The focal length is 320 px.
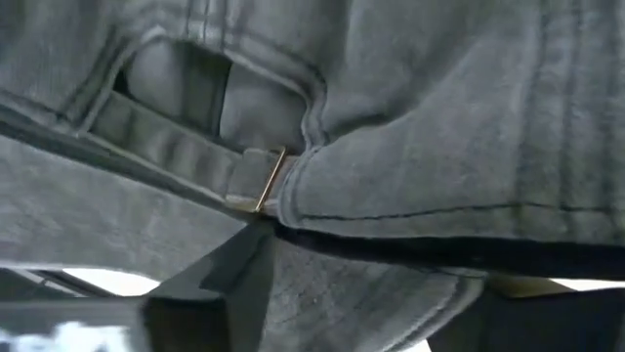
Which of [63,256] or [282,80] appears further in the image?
[63,256]

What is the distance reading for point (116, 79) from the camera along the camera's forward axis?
4.42 inches

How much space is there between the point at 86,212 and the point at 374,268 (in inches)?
5.04

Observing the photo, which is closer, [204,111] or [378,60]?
[378,60]

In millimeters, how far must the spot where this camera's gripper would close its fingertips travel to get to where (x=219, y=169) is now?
50

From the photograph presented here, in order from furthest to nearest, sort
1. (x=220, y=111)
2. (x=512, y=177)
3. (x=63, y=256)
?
(x=63, y=256) > (x=220, y=111) > (x=512, y=177)

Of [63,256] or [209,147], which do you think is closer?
[209,147]

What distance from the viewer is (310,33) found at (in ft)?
0.298

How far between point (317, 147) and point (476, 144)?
0.151ft

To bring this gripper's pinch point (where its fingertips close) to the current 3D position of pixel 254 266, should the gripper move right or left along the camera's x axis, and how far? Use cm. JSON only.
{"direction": "left", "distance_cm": 2.4}

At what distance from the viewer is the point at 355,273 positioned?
0.329 ft

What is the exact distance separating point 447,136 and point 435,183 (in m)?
0.011

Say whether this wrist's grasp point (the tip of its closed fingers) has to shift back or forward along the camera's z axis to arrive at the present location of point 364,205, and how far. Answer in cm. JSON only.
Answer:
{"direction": "back", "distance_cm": 2.7}

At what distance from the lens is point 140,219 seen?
13.9 cm

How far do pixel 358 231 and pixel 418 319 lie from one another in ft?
0.096

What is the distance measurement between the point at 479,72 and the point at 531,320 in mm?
50

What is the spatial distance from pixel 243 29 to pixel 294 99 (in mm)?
25

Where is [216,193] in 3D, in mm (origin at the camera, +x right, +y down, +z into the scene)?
(-36, 7, 121)

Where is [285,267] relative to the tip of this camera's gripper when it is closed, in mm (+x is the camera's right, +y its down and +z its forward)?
(-19, 14, 3)

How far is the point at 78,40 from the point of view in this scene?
103 mm

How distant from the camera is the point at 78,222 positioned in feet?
0.469

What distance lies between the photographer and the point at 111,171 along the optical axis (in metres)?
0.129

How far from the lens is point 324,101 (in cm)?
9.7

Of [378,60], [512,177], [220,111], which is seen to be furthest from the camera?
[220,111]

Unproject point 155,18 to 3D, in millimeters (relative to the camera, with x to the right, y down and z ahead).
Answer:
(-49, -49, 99)

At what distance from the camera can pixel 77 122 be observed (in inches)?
4.51

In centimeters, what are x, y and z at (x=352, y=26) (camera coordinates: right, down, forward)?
(1.1, -4.0, 8.6)
